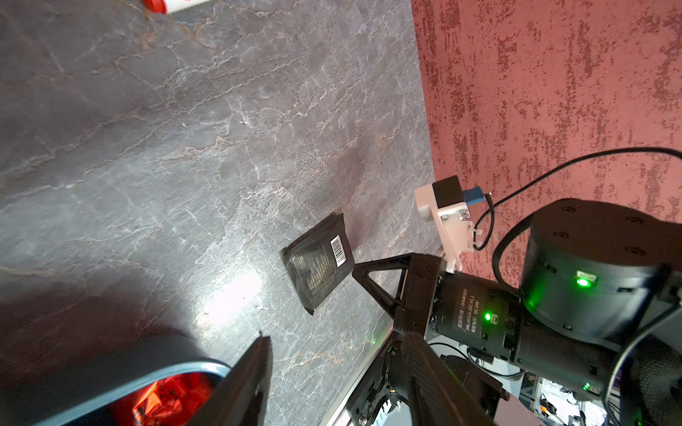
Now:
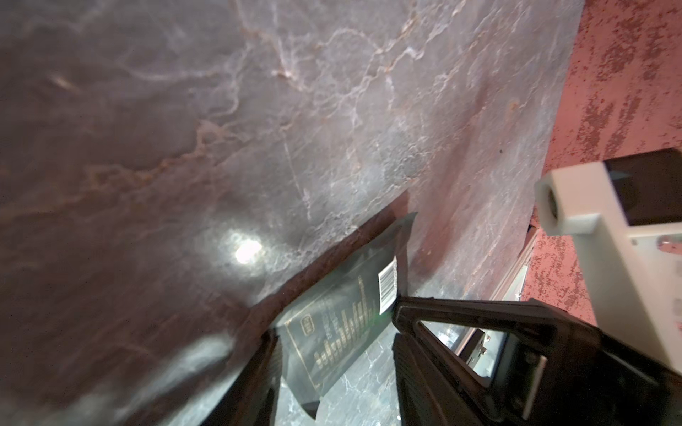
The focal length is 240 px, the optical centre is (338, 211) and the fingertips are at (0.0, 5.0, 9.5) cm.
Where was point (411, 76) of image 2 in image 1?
[302, 123]
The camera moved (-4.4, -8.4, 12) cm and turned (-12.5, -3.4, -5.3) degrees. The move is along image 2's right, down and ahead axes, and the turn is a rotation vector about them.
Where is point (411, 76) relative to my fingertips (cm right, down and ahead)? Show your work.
Same point in image 1: (302, 123)
Lens distortion: small
Without the rotation = (302, 123) rotated by (12.5, 3.4, 5.3) degrees = (325, 55)
Shift in x = 325 − 411 = -86 px
Pixels from centre = 325 − 338 = -13 px
Depth = (focal length × move right − pixels from centre × move ahead) / shift = (240 × (-4.4) − (-13) × 12) / (-86) = (-1056 − (-156)) / (-86) = -900 / (-86) = 10.5 cm
Right of the camera ≈ 3.2 cm
Down from the camera ≈ -5.5 cm
Offset = (right, down, depth) − fingertips = (3.2, -5.5, 10.5) − (0.0, 5.0, 9.5) = (3.2, -10.5, 1.0) cm
Between the fingers? no
